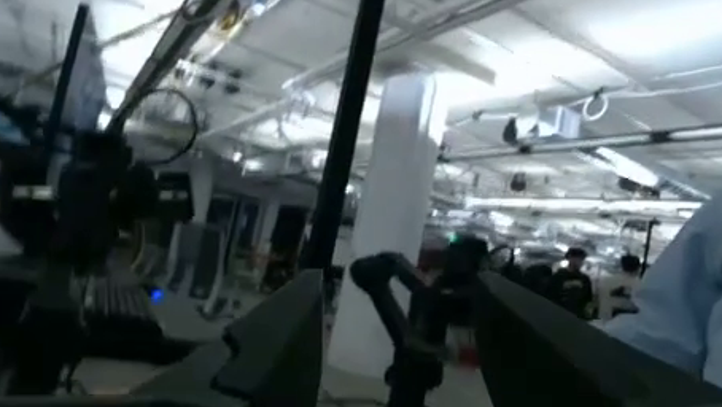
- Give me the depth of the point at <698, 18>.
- 3.2 m
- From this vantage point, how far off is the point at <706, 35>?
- 3.3 m
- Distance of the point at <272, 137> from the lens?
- 4.7 m
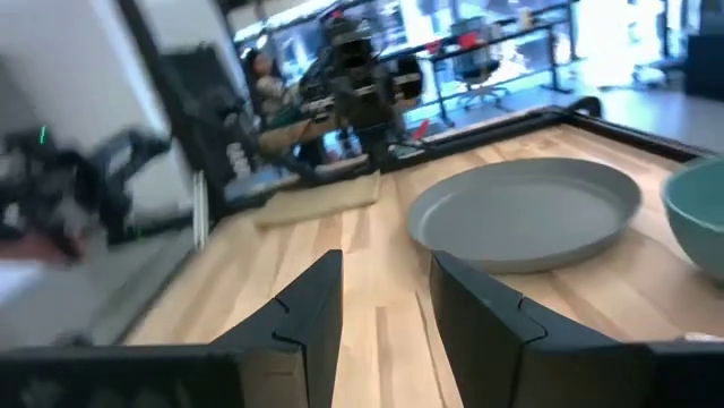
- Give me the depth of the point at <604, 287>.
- 0.3 m
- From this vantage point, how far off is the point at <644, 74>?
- 3.7 m
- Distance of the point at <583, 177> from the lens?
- 0.5 m
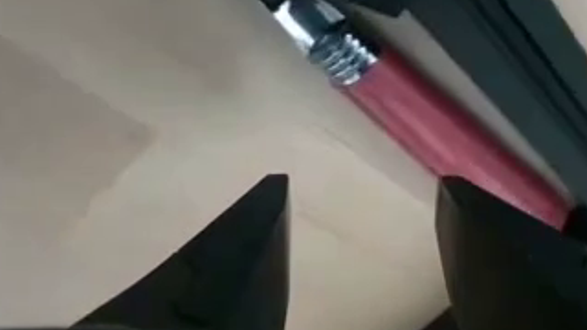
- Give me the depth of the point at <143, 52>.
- 0.1 m
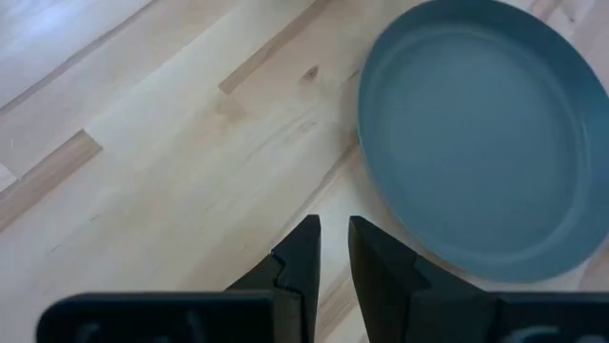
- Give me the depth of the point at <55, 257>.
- 0.2 m
